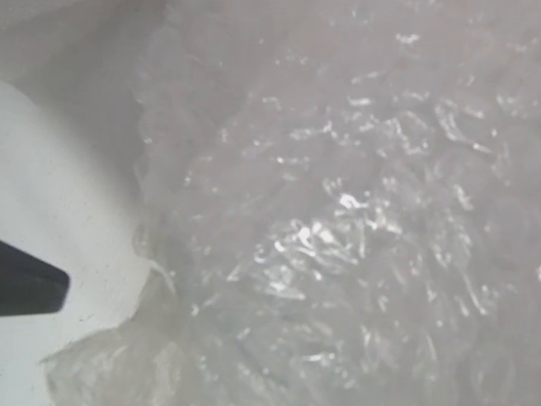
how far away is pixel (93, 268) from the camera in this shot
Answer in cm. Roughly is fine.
25 cm

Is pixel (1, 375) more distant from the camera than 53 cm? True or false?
false

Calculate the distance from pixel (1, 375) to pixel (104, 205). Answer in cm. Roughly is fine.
8 cm

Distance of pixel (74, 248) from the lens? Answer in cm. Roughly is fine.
26 cm

